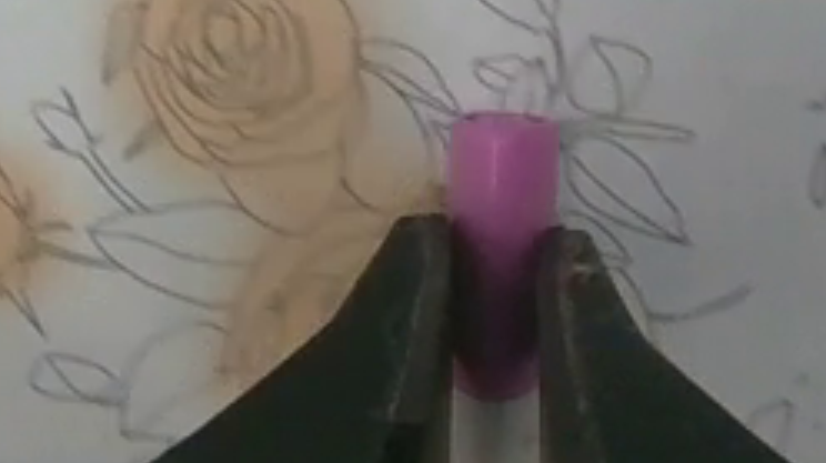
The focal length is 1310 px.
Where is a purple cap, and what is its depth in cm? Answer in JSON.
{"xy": [507, 158], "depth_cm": 14.6}
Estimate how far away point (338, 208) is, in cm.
15.3
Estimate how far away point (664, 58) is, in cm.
15.0
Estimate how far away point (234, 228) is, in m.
0.153
